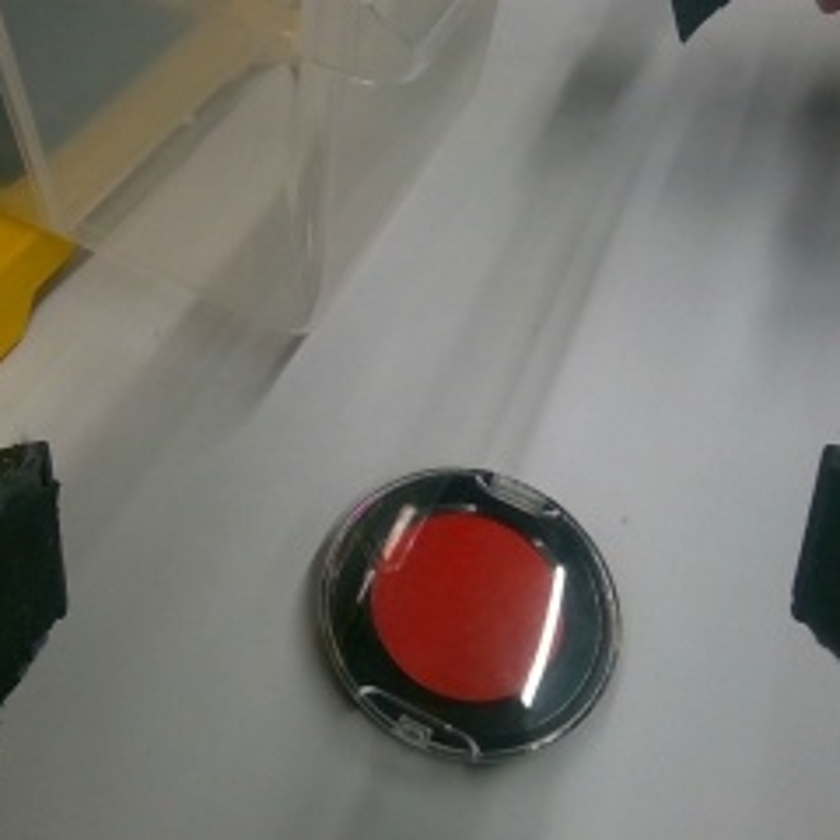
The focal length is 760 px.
[INFO] the red compact width (real): 6.2 cm
